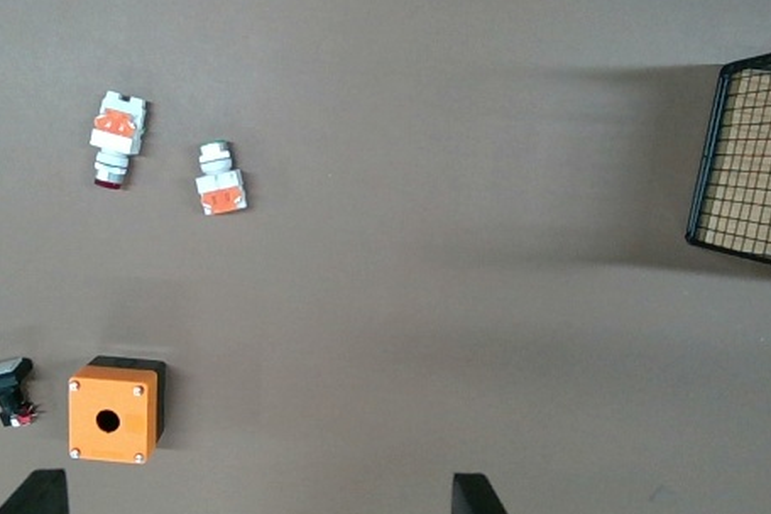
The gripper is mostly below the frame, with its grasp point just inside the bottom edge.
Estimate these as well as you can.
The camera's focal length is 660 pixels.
(1) How big is the sideways gap from the hand to the orange box at 117,391, and which way in centimeters? Number only. Count left as positive.
Solution: +15.2
(2) How far forward must the end effector still travel before its fingertips draw even with the orange box at 117,391 in centimeters? Number only.
Solution: 40.5
